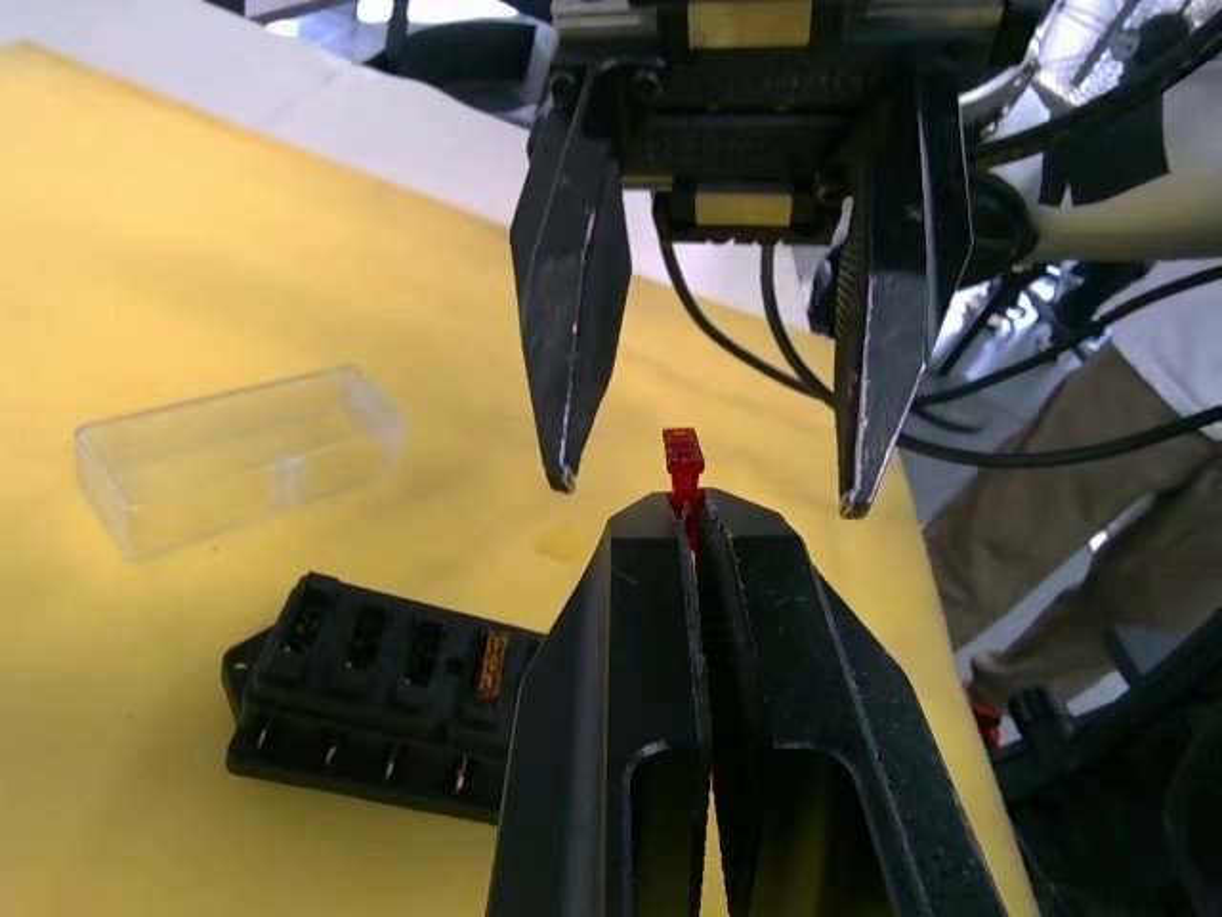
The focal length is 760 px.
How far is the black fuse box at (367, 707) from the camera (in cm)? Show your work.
Physical size ≈ 4.7 cm
Endpoints: (346, 793), (395, 599)
Size in the image = √((395 − 346)² + (793 − 599)²) = 200 px
Depth = focal length × physical size ÷ size in the image = 760 × 4.7 ÷ 200 = 17.9 cm
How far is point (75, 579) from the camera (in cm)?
20.4
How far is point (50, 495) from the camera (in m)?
0.219
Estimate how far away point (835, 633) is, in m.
0.068
